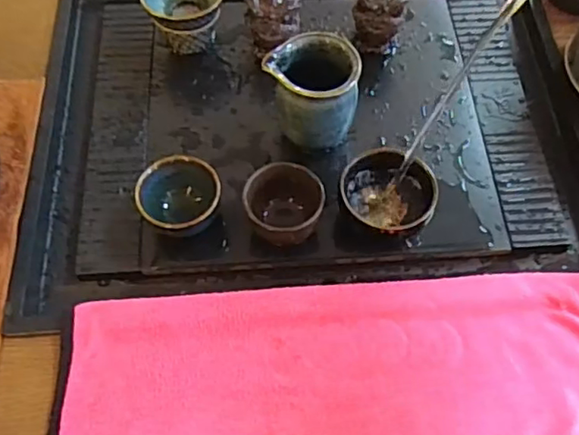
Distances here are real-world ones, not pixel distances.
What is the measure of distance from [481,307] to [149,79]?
0.361 meters

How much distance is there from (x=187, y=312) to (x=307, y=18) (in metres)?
0.333

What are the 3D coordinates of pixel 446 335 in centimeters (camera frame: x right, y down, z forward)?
(11.5, 8.6, 41.8)

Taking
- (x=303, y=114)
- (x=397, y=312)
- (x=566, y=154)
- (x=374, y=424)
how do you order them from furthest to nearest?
(x=566, y=154) > (x=303, y=114) > (x=397, y=312) > (x=374, y=424)

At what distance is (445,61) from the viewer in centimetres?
57.5

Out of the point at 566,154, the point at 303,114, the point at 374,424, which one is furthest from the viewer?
the point at 566,154

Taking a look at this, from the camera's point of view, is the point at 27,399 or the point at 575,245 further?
the point at 575,245

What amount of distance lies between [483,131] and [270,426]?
0.321 metres

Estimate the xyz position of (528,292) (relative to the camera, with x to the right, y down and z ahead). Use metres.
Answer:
(0.179, 0.057, 0.430)

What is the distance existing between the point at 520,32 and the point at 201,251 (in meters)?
0.392

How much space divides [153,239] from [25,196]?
0.368 ft

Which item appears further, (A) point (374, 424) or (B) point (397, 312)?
(B) point (397, 312)

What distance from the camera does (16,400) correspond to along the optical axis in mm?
399

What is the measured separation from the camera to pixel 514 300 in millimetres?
428

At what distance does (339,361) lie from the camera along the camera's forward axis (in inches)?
15.99

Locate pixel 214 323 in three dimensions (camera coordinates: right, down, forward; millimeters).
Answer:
(-54, 77, 422)

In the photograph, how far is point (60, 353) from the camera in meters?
0.416

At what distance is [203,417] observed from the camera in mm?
390

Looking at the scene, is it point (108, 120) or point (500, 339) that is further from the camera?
point (108, 120)

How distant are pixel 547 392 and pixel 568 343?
0.042 metres

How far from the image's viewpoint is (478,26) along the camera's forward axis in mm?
598

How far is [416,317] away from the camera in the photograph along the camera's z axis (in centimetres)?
42.6

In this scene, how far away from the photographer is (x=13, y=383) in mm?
405
